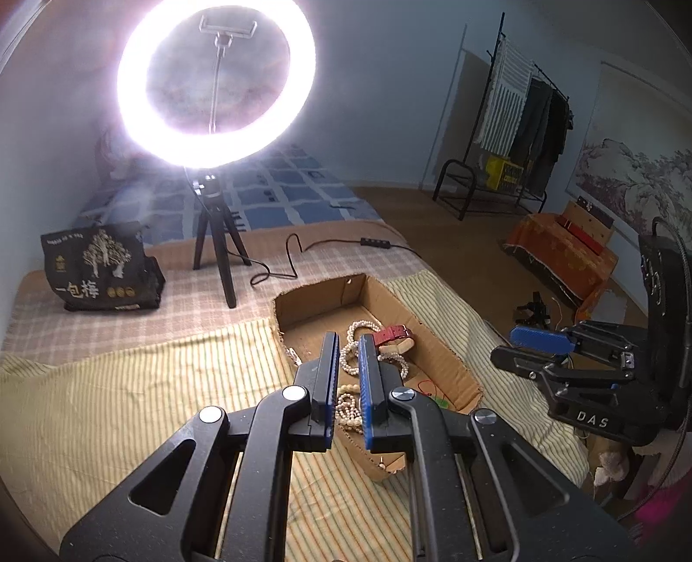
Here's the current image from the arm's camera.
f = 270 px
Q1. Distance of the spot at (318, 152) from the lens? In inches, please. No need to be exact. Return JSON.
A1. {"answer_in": 63}

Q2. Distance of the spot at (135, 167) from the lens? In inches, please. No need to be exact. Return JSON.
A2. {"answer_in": 29}

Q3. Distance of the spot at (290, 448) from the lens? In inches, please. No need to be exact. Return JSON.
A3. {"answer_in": 3}

